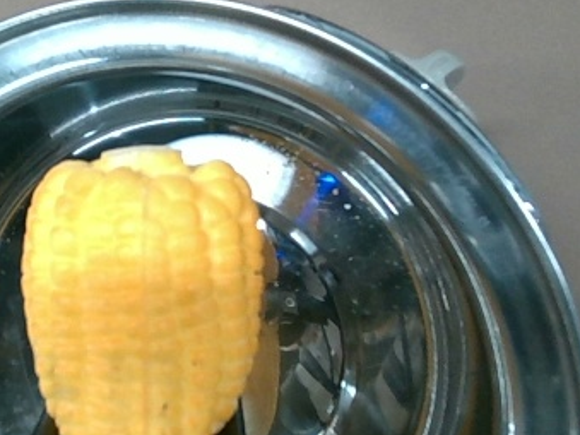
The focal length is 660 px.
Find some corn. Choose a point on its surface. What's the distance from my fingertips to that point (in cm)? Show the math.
Where the fingertips would meet: at (150, 423), depth ~ 16.4 cm
Corn: at (142, 247), depth ~ 11.9 cm
Ahead = object depth - fingertip depth = 11.9 - 16.4 = -4.5 cm
Right of the fingertips ~ 0.2 cm
Down from the fingertips ~ -4.8 cm
Distance = sqrt(ahead**2 + right**2 + down**2) = sqrt((-4.5)**2 + 0.2**2 + (-4.8)**2) = 6.6 cm
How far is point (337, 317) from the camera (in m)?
0.263
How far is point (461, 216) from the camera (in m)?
0.170
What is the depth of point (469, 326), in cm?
18.7
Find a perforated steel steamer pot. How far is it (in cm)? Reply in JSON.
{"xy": [426, 363], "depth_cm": 22.2}
